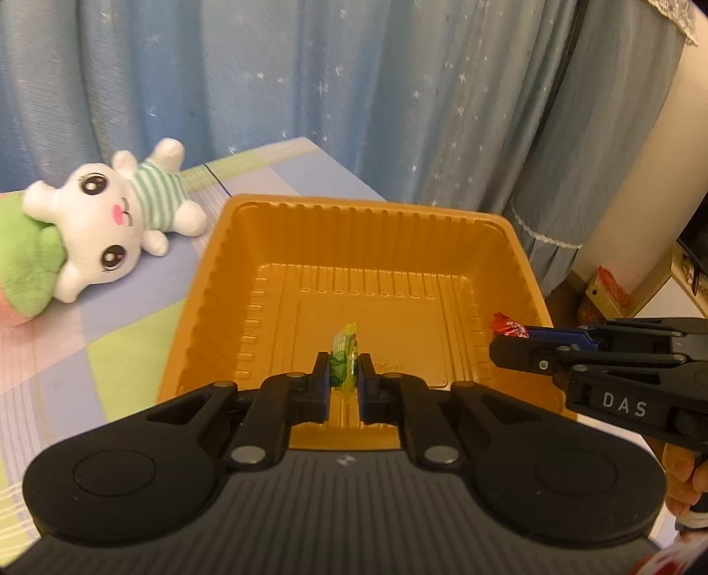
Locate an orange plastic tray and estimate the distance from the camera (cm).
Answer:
(310, 221), 29.7 cm

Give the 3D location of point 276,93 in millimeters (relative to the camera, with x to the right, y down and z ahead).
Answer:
(-115, -309, 474)

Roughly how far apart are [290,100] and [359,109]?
238mm

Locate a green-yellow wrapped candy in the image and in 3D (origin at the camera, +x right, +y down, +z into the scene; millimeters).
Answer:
[344,350], at (-1, 31, 148)

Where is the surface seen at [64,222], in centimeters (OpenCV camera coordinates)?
(-26.2, -5.5, 22.1)

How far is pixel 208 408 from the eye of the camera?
0.08m

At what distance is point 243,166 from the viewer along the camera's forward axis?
0.45 m

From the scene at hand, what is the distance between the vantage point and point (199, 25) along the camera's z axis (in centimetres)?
34.5

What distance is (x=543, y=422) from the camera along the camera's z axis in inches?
2.54

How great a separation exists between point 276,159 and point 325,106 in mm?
259

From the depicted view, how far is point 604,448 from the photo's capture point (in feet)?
0.16

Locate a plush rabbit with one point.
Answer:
(115, 221)

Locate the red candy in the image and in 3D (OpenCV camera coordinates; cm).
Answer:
[507, 326], at (9.5, 2.7, 17.7)

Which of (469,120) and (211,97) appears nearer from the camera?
(211,97)

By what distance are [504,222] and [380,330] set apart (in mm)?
162

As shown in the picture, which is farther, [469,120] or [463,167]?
[463,167]

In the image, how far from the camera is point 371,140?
2.483ft

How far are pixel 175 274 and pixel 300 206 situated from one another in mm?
147

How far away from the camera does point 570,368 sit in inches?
4.61

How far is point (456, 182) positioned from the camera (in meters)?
1.11

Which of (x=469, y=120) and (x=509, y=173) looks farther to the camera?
(x=509, y=173)
